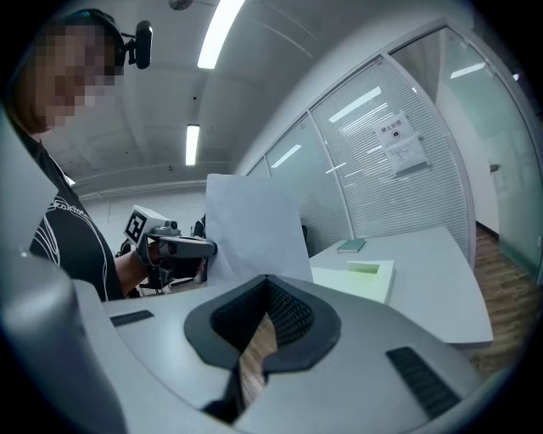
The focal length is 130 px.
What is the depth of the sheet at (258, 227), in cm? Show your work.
True size ≈ 19.2 cm
Edge pixels: (205, 230), (300, 226)
Size in pixels = √((300 − 205)² + (230 − 226)²) = 95 px
Depth = focal length × true size ÷ size in pixels = 130 × 19.2 ÷ 95 = 26.3 cm
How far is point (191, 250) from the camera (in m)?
0.204
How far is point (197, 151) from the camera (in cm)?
331.0
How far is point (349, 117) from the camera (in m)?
1.010
